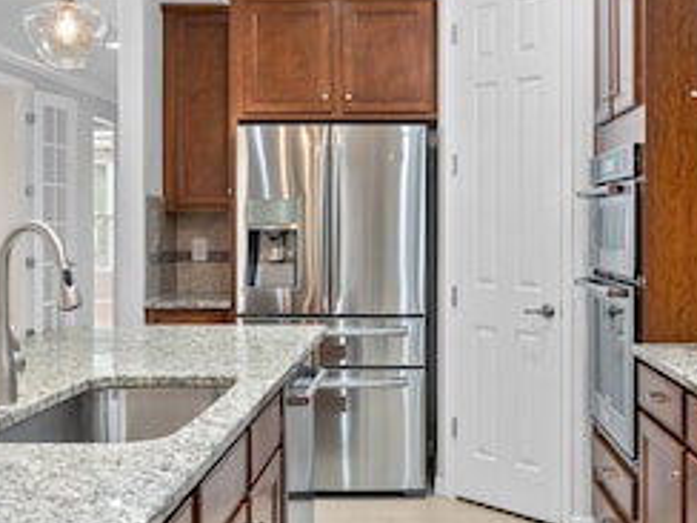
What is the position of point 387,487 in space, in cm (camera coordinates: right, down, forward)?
(19, 104, 466)

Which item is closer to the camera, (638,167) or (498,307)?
(638,167)

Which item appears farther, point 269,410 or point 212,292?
point 212,292

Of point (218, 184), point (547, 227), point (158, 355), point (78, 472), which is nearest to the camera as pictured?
point (78, 472)

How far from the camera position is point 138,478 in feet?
4.63

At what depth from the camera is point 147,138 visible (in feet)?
16.4

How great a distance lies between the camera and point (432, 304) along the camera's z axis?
185 inches

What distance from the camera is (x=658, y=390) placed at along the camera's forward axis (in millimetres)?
2800

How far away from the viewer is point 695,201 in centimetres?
305

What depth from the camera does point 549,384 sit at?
4097mm

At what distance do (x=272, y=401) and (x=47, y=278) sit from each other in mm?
5571

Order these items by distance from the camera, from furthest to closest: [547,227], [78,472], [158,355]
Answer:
[547,227] > [158,355] > [78,472]

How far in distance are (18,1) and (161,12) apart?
1054 millimetres

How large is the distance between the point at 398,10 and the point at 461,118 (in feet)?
2.16

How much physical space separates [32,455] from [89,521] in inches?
14.9

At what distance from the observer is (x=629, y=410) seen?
310cm

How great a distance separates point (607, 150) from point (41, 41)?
201cm

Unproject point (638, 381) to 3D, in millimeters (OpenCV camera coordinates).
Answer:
(890, 367, 3042)

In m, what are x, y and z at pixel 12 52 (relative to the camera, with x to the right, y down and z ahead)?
(-2.27, -1.42, 7.06)

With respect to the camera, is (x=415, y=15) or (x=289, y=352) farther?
(x=415, y=15)

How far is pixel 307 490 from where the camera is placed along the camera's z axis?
3087 millimetres

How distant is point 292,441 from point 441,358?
76.5 inches

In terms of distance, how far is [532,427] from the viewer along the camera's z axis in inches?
164
